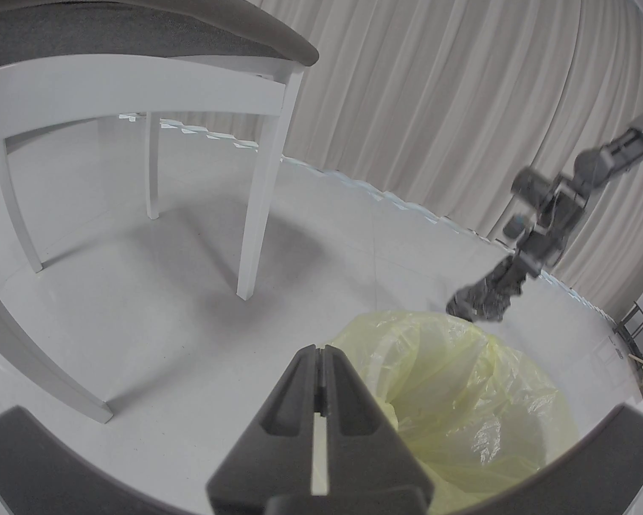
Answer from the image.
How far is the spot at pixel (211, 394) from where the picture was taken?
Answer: Around 28.8cm.
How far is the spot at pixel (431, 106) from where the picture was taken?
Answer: Around 96.7cm.
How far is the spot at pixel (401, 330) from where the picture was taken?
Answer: Around 18.3cm.
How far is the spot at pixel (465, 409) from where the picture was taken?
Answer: Around 19.5cm.
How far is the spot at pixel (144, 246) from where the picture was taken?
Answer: Around 43.6cm.
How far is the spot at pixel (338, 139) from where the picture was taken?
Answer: Around 115.5cm.
